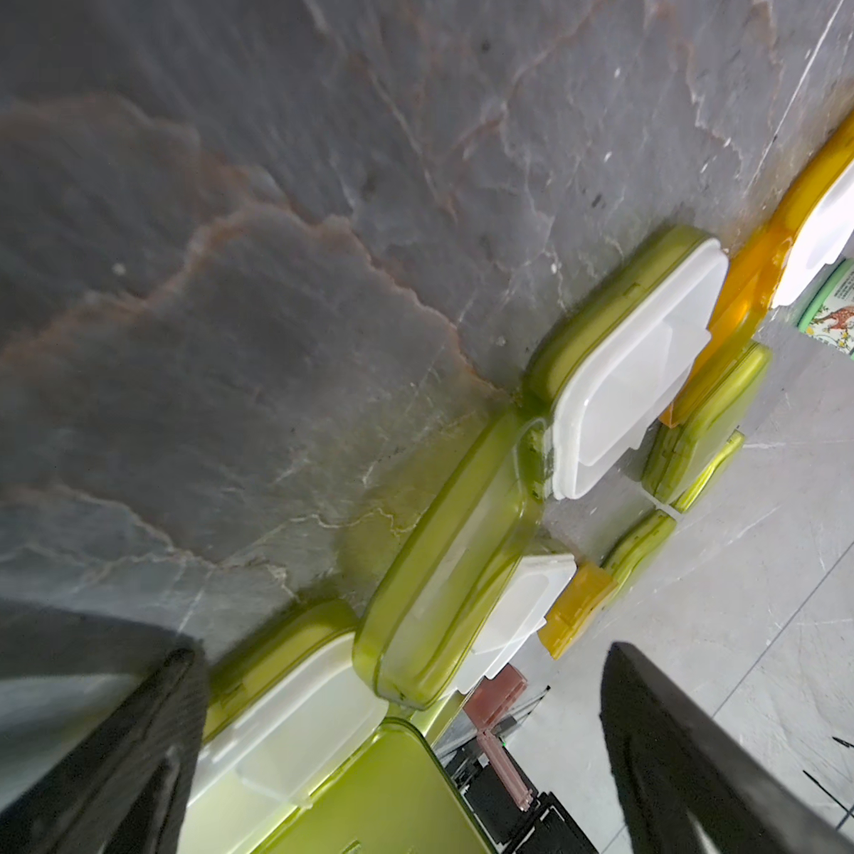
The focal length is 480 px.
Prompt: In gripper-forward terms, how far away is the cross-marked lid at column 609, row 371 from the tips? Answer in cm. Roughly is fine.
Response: 4

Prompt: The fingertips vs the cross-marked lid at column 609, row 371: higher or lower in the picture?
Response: lower

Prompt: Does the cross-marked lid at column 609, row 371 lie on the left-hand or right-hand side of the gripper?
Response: right

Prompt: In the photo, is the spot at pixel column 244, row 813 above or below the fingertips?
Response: below

